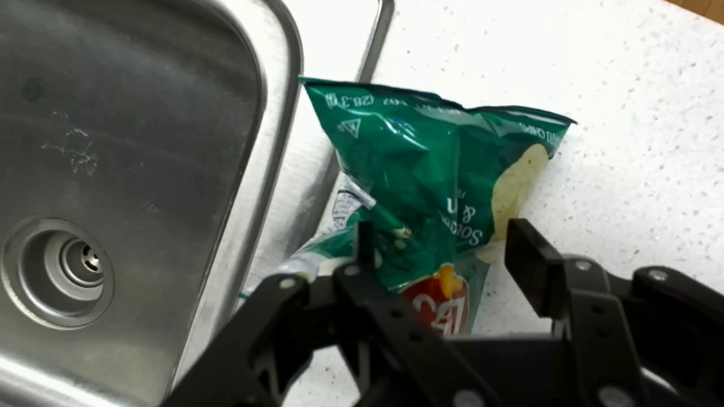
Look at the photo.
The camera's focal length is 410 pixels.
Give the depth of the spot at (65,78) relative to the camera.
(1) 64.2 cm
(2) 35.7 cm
2
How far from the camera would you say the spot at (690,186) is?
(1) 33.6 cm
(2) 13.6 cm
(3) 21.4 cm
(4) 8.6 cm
3
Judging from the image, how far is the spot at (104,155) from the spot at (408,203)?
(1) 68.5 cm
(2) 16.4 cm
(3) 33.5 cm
3
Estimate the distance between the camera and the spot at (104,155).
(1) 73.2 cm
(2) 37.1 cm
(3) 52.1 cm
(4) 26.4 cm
2
